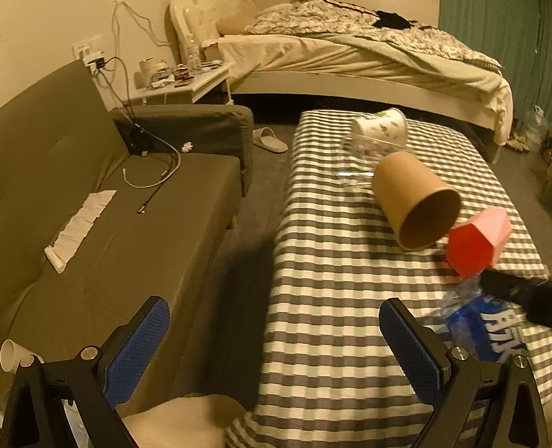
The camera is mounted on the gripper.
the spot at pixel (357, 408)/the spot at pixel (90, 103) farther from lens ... the spot at pixel (90, 103)
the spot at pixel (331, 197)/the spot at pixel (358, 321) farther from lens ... the spot at pixel (331, 197)
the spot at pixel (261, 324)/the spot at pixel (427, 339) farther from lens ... the spot at pixel (261, 324)
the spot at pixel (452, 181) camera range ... 13.5 inches
